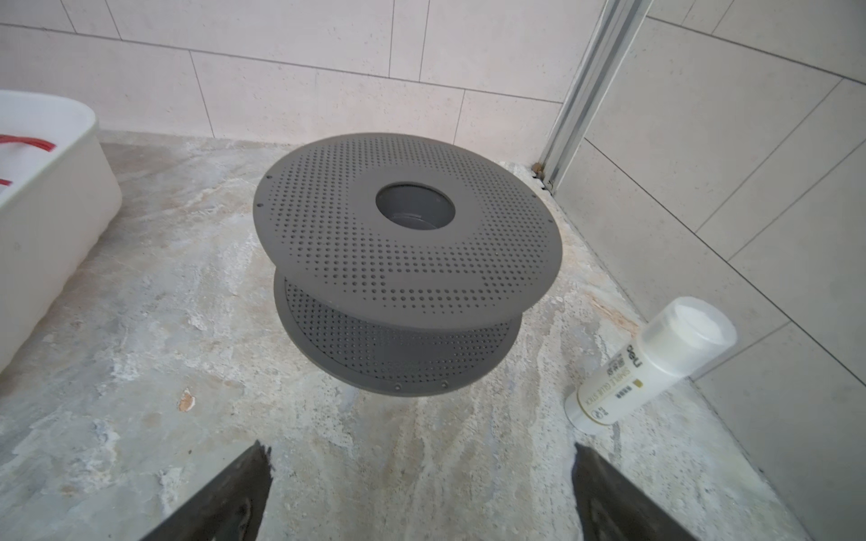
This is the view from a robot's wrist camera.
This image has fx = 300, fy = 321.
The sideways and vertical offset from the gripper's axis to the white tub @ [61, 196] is 206 millimeters left and 55 millimeters up.
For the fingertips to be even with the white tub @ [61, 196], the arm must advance 125 millimeters.
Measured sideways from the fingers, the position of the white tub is 206 millimeters left.
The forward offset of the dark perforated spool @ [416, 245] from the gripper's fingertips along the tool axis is 110 millimeters.
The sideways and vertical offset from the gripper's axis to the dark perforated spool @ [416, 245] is 2 millimeters right and 29 millimeters up.
